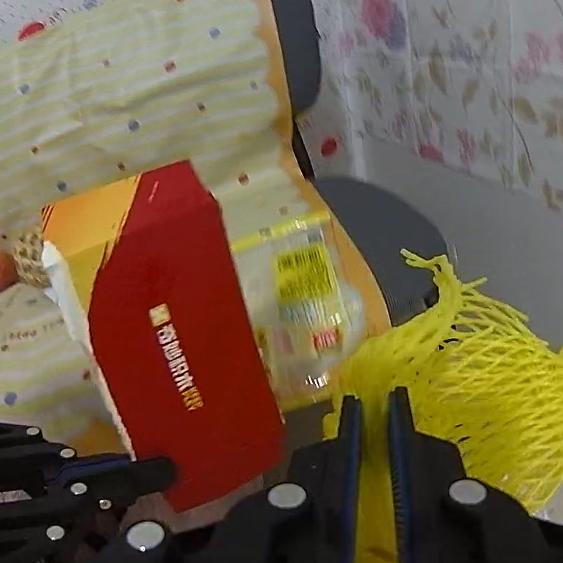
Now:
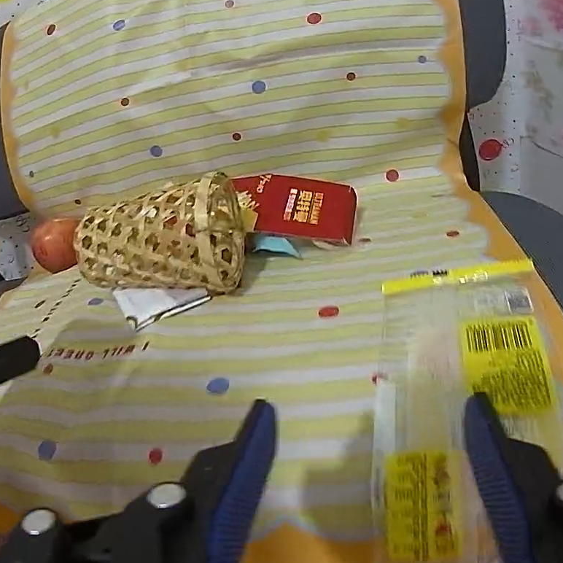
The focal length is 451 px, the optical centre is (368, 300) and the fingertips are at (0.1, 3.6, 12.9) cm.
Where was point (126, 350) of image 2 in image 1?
[59, 322]
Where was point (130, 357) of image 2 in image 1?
[62, 326]
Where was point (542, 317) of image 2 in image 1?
[329, 243]
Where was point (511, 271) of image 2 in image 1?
[315, 221]
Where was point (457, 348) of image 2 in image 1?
[272, 271]
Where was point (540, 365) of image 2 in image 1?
[325, 270]
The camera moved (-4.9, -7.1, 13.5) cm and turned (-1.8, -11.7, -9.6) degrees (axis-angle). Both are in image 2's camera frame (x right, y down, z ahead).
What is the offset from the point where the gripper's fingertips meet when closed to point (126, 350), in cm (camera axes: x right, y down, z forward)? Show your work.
Same point in image 1: (59, 322)
Lens distortion: too large to triangulate
Depth ≈ 29.2 cm
Right of the camera ≈ -17.5 cm
Down from the camera ≈ 3.6 cm
Offset = (right, down, depth) − fingertips = (-17.5, 3.6, 29.2) − (0.1, 3.6, 12.9) = (-17.6, 0.0, 16.3) cm
Between the fingers? no
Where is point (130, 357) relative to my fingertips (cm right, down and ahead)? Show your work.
Same point in image 1: (62, 326)
Lens distortion: too large to triangulate
Depth ≈ 28.6 cm
Right of the camera ≈ -16.9 cm
Down from the camera ≈ 4.0 cm
Offset = (right, down, depth) − fingertips = (-16.9, 4.0, 28.6) − (0.1, 3.6, 12.9) = (-17.0, 0.4, 15.7) cm
Between the fingers? no
